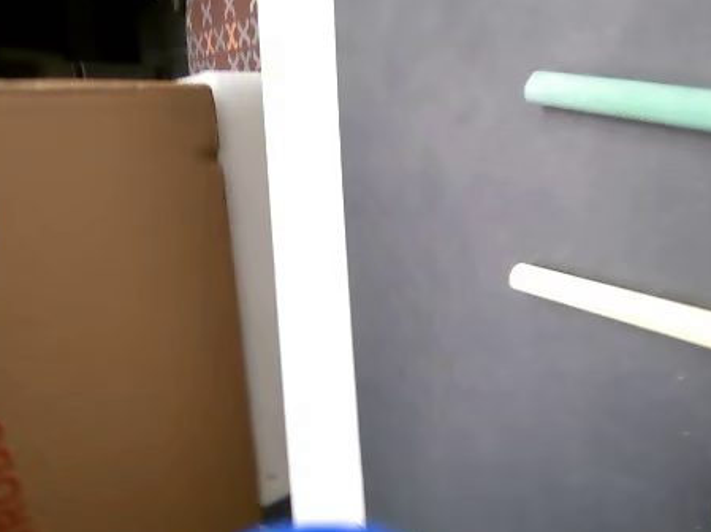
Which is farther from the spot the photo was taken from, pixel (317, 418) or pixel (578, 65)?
pixel (317, 418)
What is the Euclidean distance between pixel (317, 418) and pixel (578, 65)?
25.2 centimetres
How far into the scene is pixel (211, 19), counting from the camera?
63.6 centimetres
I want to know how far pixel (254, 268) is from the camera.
46.7 centimetres
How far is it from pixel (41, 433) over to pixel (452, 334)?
31.8 centimetres
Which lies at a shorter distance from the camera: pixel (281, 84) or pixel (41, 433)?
pixel (281, 84)
